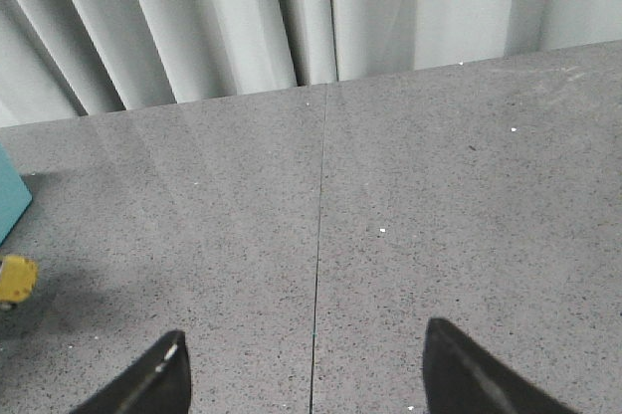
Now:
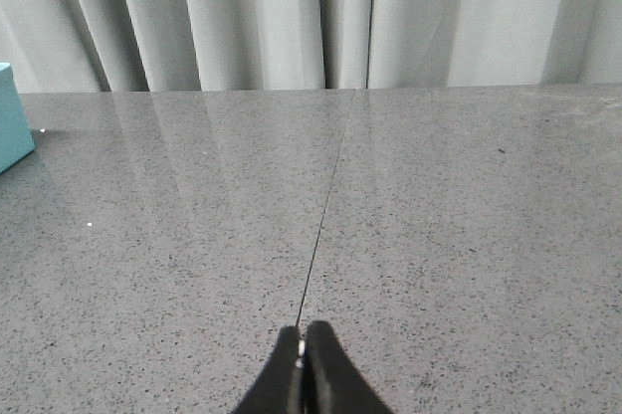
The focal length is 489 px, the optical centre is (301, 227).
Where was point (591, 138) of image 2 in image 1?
[554, 122]
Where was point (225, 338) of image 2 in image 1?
[254, 390]
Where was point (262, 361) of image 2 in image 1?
[289, 409]
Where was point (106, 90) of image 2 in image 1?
[83, 114]
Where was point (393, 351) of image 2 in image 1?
[397, 385]
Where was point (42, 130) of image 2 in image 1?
[33, 174]
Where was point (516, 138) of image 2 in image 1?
[484, 130]
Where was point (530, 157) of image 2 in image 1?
[499, 153]
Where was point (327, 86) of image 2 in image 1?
[299, 83]
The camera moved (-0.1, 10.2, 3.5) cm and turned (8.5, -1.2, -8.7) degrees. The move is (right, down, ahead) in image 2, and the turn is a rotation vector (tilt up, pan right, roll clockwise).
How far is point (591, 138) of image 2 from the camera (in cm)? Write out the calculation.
Same point in image 1: (554, 122)
Lens distortion: small
With the camera's turn undone = (554, 122) rotated by (-8.5, 1.2, 8.7) degrees = (571, 235)
Disparity in y = 235 - 138 = 97 px
Pixels from centre = 235 - 227 = 8 px
Depth = (focal length · move down - pixels from centre · move ahead) / disparity = (489 · 10.2 - 8 · 3.5) / 97 = (4987.8 - 28) / 97 = 4959.8 / 97 = 51.1 cm
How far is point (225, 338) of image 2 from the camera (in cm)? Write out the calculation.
Same point in image 1: (254, 390)
Lens distortion: small
With the camera's turn undone = (254, 390) rotated by (-8.5, 1.2, 8.7) degrees = (230, 466)
Disparity in y = 466 - 338 = 128 px
Pixels from centre = 466 - 227 = 239 px
Depth = (focal length · move down - pixels from centre · move ahead) / disparity = (489 · 10.2 - 239 · 3.5) / 128 = (4987.8 - 836.5) / 128 = 4151.3 / 128 = 32.4 cm
